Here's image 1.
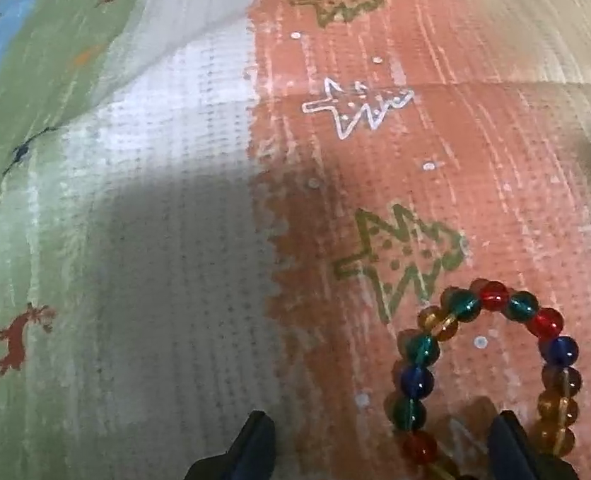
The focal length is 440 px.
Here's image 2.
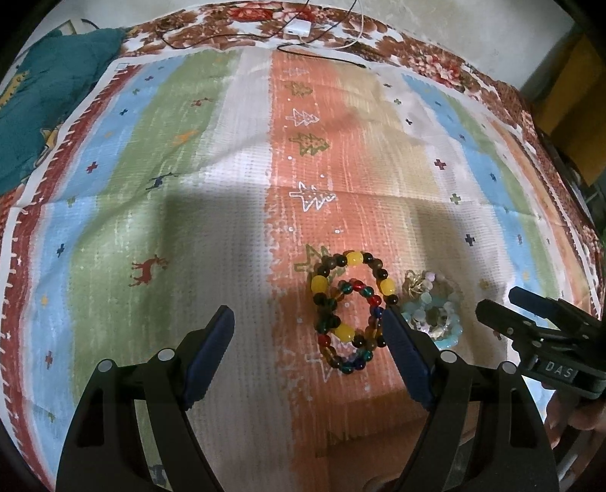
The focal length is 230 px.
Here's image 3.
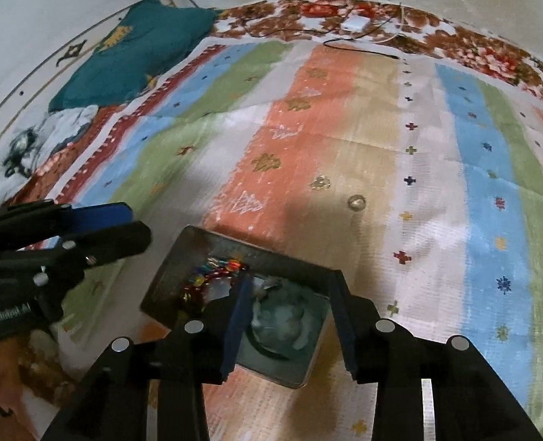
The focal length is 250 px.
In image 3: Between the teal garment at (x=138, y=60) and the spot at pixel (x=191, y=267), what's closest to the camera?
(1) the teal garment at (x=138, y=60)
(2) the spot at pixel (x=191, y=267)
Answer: (2)
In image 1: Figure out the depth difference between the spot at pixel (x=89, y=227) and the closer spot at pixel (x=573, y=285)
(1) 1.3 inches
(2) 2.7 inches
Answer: (1)
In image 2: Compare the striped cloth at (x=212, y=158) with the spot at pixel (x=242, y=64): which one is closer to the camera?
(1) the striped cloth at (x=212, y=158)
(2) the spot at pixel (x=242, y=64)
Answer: (1)
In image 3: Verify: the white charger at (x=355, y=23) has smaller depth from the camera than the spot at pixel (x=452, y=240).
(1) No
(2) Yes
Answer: (1)
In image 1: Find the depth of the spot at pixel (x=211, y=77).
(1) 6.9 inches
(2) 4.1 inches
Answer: (1)
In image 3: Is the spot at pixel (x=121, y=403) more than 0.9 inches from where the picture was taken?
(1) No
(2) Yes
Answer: (2)
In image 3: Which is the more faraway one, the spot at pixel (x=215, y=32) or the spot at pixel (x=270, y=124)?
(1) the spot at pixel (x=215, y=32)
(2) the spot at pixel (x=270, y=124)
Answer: (1)
